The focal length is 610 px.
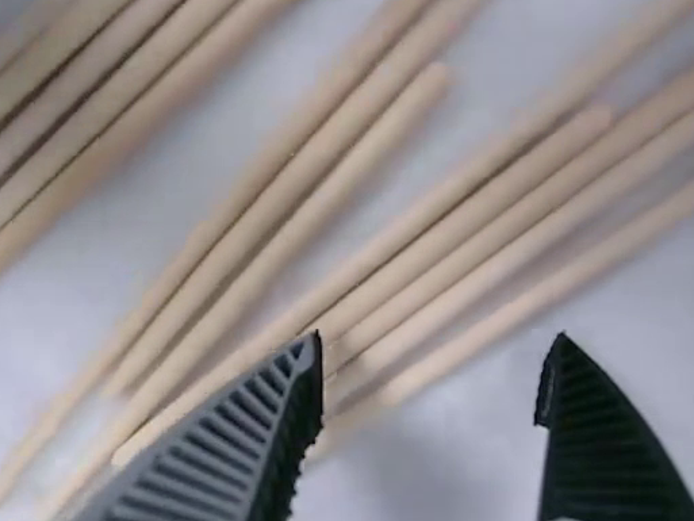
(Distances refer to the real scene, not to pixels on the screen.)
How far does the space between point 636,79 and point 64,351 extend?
128 millimetres

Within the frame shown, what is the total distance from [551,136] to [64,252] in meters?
0.100

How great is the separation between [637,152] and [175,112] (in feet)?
0.276

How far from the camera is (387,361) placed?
13.0cm

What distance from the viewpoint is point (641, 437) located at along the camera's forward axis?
0.312ft

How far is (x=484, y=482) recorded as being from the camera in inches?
5.47

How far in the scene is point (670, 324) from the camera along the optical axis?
12.0cm

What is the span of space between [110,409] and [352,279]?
66 mm

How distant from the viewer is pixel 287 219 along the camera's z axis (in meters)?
0.120

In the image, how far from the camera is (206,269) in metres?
0.125

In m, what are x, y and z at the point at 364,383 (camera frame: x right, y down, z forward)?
(0.004, 0.026, 0.133)

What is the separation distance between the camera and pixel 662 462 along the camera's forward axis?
90mm

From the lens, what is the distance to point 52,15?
0.110 meters

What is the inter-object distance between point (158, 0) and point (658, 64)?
86 mm

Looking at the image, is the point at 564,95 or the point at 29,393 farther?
the point at 29,393

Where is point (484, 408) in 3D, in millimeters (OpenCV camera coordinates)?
(29, 31, 132)

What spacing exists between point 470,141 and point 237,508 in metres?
0.072

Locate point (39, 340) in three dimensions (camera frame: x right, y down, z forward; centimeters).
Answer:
(-6.8, 1.8, 13.8)

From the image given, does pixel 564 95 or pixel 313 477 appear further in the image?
pixel 313 477

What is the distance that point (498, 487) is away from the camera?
0.456 feet
